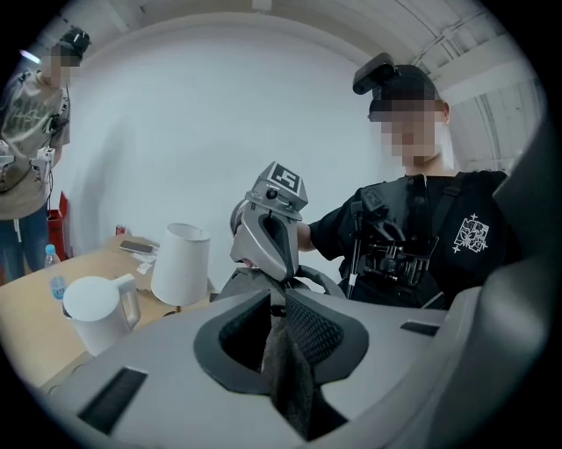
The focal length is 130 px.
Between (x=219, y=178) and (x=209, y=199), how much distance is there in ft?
0.387

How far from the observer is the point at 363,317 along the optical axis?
0.052 meters

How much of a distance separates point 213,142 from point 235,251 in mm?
677

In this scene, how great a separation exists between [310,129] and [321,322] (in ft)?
2.860

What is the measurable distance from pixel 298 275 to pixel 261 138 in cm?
71.1

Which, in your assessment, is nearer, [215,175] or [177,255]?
[177,255]

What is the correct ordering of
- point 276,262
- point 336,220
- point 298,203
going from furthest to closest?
point 336,220 → point 298,203 → point 276,262

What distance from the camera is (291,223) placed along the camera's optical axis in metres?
0.202

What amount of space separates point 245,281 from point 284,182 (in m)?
0.159

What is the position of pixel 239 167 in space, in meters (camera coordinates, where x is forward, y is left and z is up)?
(0.636, 0.197, 0.275)

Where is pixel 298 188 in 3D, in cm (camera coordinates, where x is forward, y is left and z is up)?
(22.4, -3.5, 5.7)

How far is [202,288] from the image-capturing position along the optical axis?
30.5 centimetres

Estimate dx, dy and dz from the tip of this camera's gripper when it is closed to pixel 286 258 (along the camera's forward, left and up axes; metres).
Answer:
(0.037, -0.002, 0.011)

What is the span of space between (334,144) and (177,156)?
0.899 metres

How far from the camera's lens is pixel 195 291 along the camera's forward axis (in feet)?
0.931

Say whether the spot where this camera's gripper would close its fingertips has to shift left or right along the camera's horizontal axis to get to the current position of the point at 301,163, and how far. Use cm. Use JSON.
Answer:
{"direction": "right", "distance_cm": 12.4}

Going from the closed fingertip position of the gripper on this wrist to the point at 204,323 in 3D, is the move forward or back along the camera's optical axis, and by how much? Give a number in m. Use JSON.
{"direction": "back", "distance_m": 0.056}

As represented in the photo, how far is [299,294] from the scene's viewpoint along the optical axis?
9.5 centimetres

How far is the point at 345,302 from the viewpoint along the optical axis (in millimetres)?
73

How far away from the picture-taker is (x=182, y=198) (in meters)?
0.594

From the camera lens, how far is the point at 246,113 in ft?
1.966

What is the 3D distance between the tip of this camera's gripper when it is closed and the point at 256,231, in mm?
69

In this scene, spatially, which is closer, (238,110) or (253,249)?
(253,249)

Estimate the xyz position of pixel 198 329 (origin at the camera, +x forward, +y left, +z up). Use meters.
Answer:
(0.049, 0.039, -0.054)

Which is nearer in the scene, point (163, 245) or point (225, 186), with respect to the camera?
point (163, 245)

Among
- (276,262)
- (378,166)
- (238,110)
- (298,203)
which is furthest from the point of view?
(378,166)

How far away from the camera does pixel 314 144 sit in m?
0.689
